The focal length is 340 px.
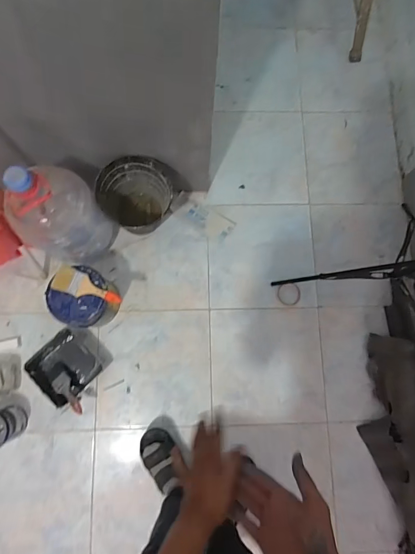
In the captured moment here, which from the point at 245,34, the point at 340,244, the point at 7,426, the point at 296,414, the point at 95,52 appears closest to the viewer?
the point at 95,52

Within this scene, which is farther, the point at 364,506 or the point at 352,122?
the point at 352,122

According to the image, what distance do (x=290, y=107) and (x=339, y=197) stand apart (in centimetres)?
42.3

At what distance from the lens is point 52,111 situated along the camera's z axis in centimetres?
88.0

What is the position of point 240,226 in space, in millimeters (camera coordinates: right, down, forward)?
(124, -192, 1281)

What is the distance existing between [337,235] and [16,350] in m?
1.25

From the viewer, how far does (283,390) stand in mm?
1195

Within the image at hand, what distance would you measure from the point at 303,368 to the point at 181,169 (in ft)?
2.65

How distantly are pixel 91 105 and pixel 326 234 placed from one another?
91.8 cm

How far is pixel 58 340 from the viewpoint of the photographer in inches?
45.88

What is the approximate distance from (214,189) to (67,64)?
2.100 ft

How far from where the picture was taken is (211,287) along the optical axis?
1.24 m

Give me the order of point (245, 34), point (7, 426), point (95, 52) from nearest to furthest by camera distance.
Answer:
point (95, 52) < point (7, 426) < point (245, 34)

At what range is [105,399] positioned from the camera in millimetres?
1165

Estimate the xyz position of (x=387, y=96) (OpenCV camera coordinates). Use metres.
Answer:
(0.734, -0.734, 1.379)

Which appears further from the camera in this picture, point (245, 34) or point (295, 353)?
point (245, 34)

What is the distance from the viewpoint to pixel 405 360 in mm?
1124

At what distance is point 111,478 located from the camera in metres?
1.12

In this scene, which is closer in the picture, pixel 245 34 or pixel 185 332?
pixel 185 332

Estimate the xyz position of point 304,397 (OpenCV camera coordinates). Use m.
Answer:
(0.339, 0.419, 1.183)

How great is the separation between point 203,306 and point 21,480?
0.83 metres

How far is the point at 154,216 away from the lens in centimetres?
127.3

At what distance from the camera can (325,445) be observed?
114.3 centimetres
